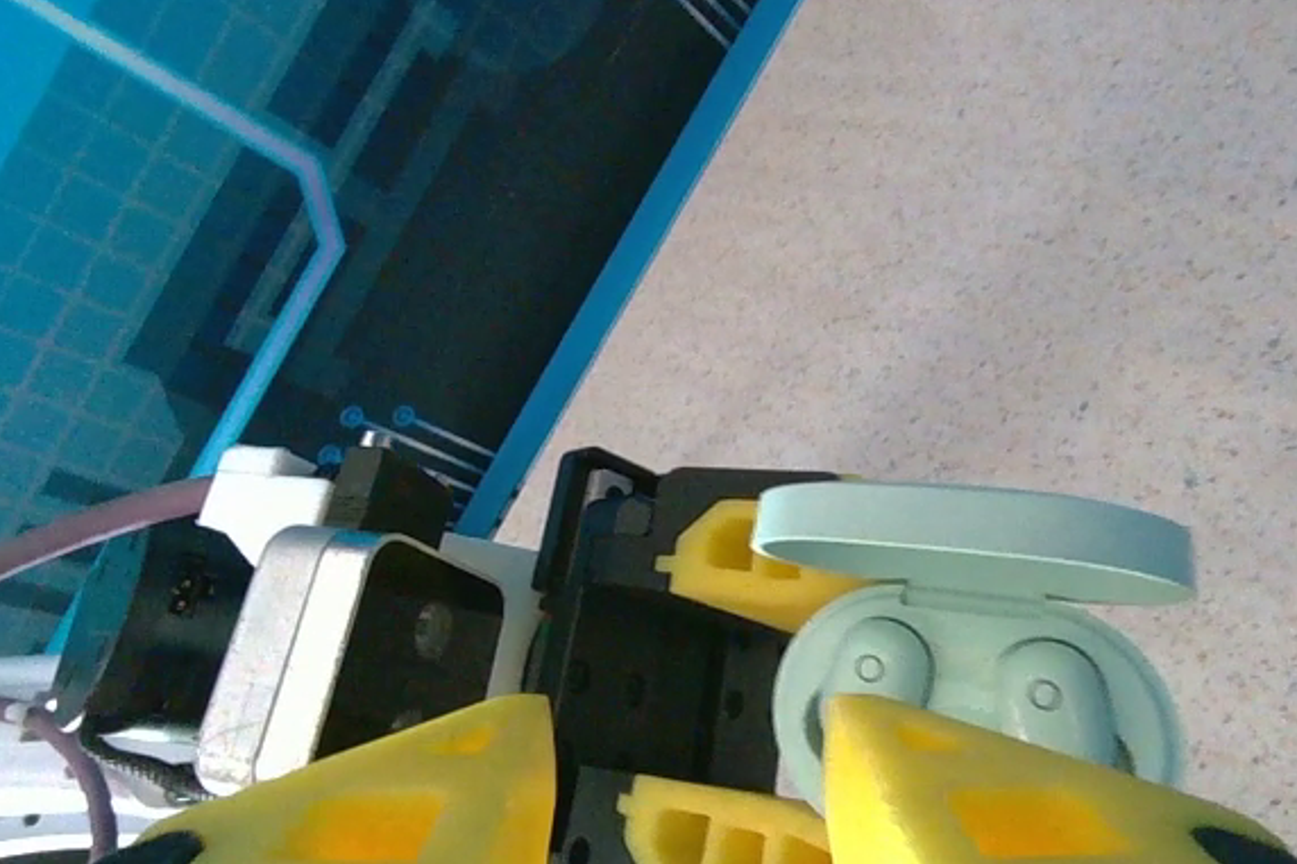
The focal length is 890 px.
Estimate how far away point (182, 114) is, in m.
0.596
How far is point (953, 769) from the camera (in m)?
0.072
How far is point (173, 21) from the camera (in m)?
0.576
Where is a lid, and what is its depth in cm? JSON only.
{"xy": [1005, 543], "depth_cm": 11.0}
